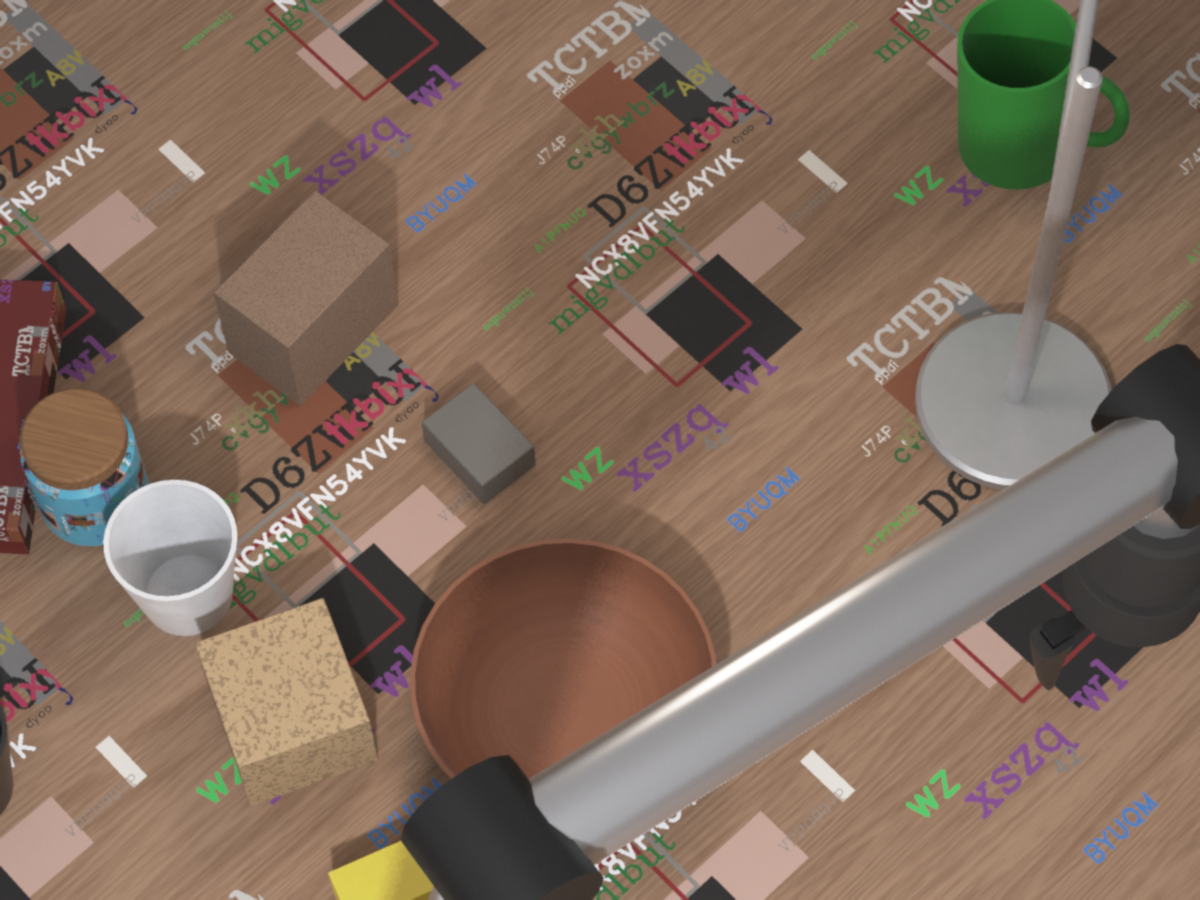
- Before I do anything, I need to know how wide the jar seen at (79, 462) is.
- 0.07m
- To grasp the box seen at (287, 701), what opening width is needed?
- 0.08m
